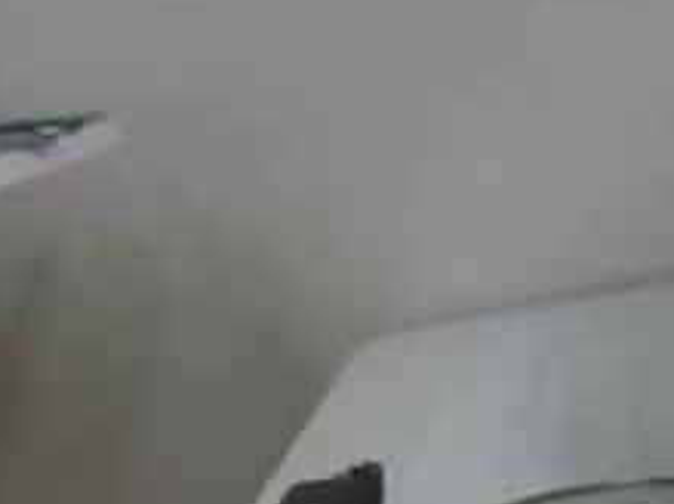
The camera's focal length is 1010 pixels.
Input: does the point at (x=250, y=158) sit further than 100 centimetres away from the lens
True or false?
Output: False.
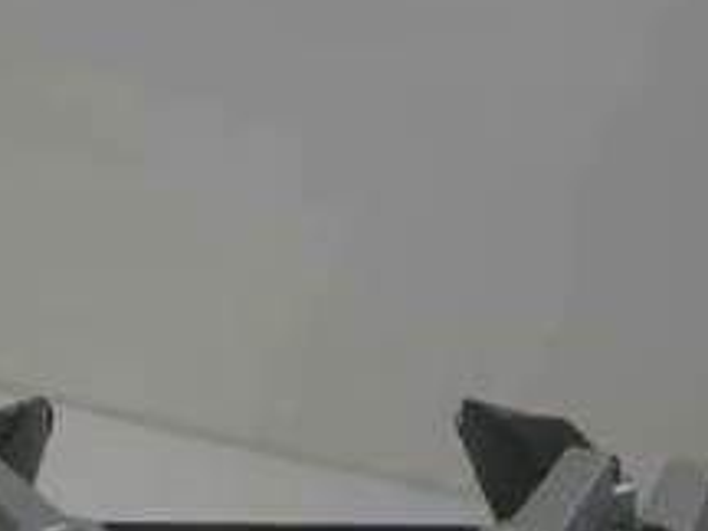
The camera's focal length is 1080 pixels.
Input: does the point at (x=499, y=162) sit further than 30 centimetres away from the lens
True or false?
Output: True.
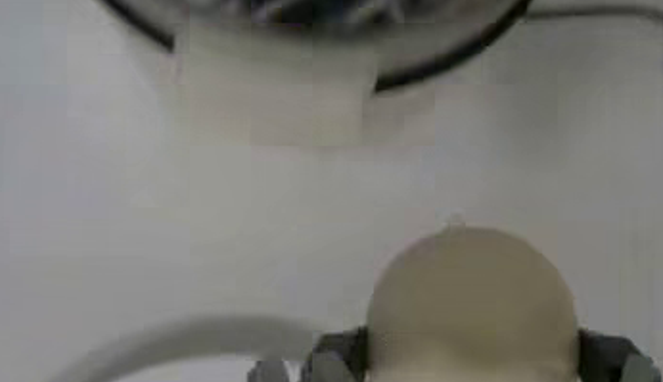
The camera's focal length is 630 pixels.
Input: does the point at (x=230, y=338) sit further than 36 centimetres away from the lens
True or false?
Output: True.
